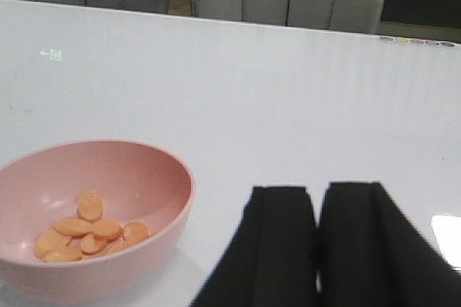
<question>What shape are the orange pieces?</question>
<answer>They are rounded, flattish ovals.</answer>
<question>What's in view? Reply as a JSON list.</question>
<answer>["pink bowl", "orange pieces", "white surface", "black gripper fingers"]</answer>
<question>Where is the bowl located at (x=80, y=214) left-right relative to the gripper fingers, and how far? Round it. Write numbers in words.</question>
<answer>Left by seventeen centimetres.</answer>
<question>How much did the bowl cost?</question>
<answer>Can't tell from the photo.</answer>
